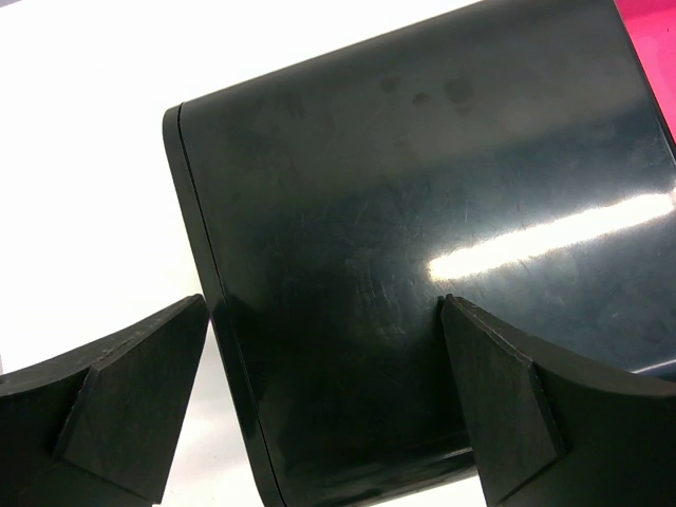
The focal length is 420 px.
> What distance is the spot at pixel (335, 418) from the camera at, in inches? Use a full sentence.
Seen from the camera, the spot at pixel (335, 418) lies at a depth of 6 in.
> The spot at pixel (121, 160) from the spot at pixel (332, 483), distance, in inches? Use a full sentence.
Going straight from the spot at pixel (121, 160) to the spot at pixel (332, 483) covers 13 in.
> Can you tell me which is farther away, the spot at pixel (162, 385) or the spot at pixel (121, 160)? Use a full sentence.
Ranking the spot at pixel (162, 385) and the spot at pixel (121, 160) by depth, the farther comes out as the spot at pixel (121, 160).
